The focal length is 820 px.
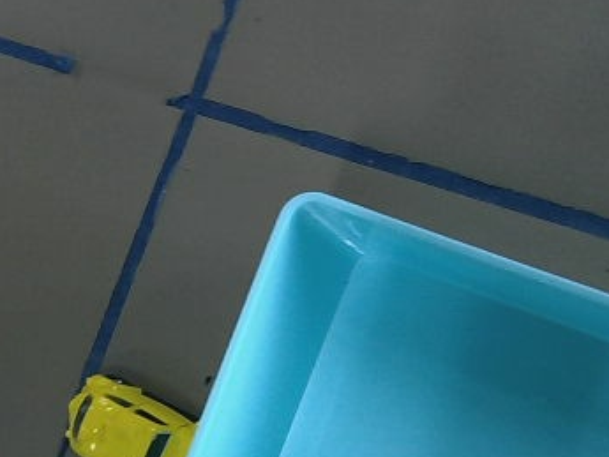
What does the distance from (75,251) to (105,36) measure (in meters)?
0.139

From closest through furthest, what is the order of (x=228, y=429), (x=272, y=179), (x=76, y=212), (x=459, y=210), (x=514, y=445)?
(x=228, y=429) → (x=514, y=445) → (x=459, y=210) → (x=272, y=179) → (x=76, y=212)

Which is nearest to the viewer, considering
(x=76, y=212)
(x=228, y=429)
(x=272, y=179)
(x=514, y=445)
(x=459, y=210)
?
(x=228, y=429)

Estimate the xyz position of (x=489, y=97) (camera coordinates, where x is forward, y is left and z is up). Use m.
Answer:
(0.442, -0.096, 0.068)

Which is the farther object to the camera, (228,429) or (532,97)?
(532,97)

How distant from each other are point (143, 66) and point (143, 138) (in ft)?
0.153

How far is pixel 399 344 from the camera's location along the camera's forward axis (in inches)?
16.84

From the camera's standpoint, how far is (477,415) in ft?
1.347

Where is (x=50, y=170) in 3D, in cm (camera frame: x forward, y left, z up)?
(51.0, 16.2, 3.7)

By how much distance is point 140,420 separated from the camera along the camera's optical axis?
42.3 cm

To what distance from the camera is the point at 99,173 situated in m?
0.500

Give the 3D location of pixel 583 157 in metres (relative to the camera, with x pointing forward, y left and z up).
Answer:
(0.424, -0.138, 0.035)

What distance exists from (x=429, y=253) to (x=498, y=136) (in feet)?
0.273

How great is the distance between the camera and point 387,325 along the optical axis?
431 millimetres

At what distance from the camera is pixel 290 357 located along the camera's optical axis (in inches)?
15.80

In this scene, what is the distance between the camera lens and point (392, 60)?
461mm

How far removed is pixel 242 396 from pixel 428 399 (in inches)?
4.18

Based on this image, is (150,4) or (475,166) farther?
(150,4)

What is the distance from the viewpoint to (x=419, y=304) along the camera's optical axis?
429 millimetres

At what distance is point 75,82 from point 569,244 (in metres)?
0.311

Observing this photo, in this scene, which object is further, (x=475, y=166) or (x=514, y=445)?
(x=475, y=166)

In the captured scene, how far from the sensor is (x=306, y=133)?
467 millimetres

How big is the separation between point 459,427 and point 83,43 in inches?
12.92
